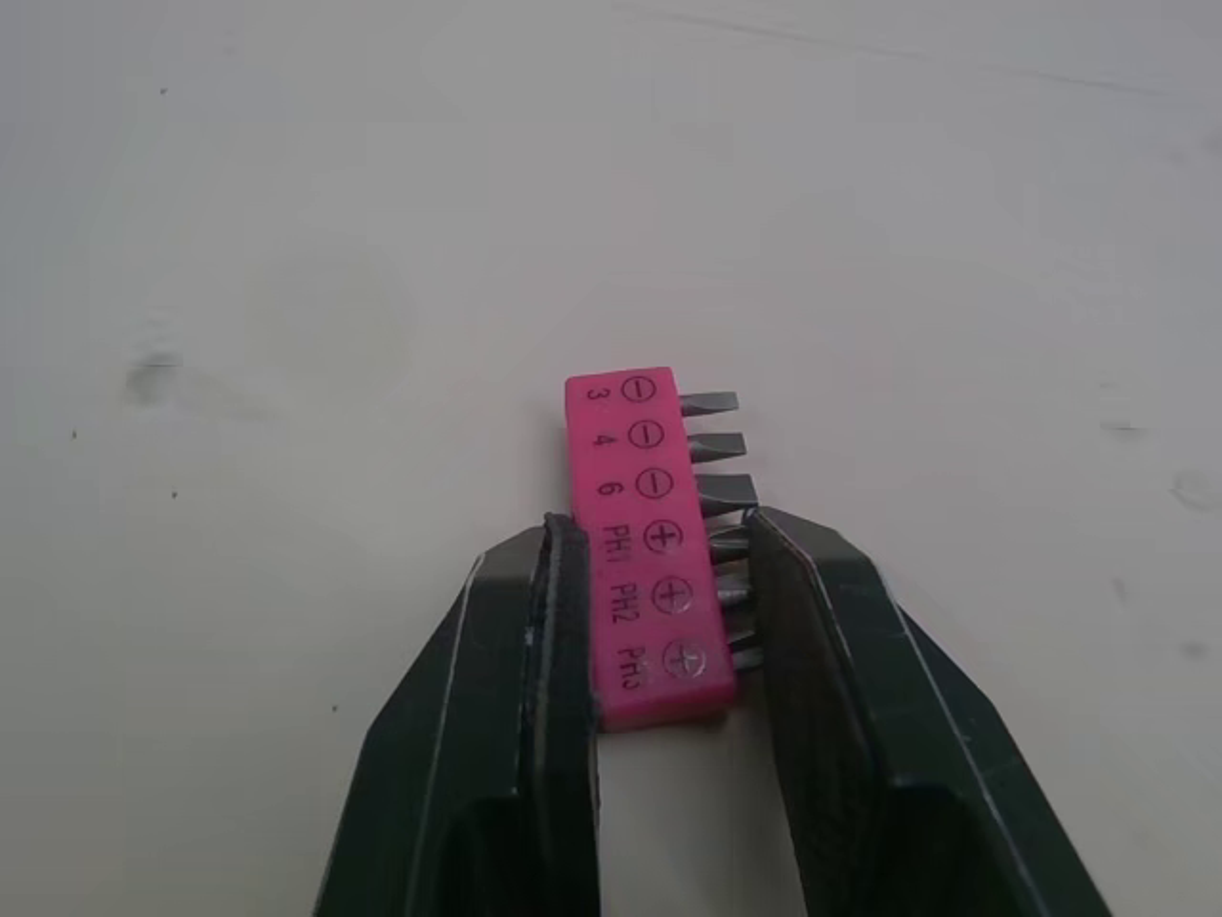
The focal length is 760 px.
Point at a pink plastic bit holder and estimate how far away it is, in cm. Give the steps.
Pixel: (646, 543)
Edge pixels: (606, 372), (672, 719)
Apparent span = √((672 − 606)² + (719 − 372)²) = 353 px
True span ≈ 4.7 cm
Distance from the camera = focal length × true span / apparent span = 760 × 4.7 / 353 = 10.1 cm
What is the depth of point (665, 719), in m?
0.088
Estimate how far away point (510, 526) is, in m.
0.105
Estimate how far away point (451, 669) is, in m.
0.066
